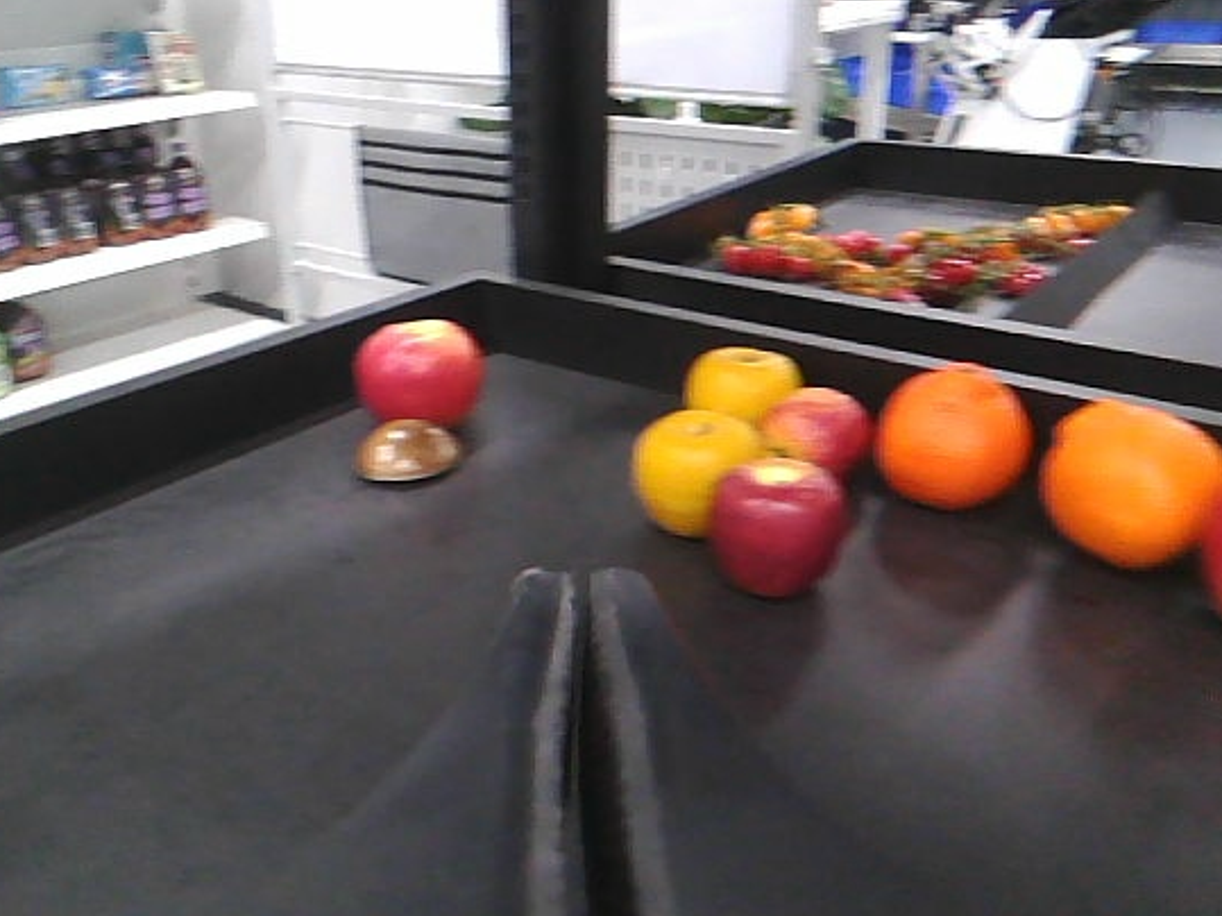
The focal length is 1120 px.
Measured from the camera, the freer red apple at <819, 427> is 73.6 centimetres away.
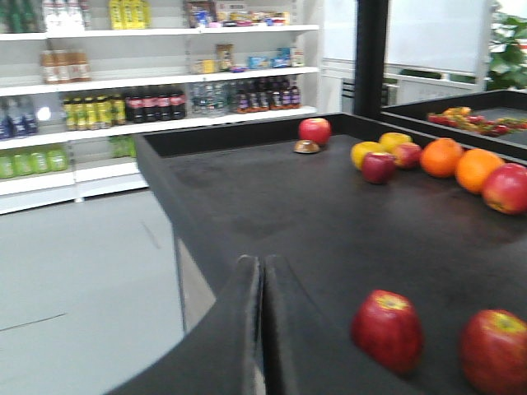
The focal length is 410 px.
Measured from the camera, the freer red apple at <315, 129> is 121.6 centimetres away.
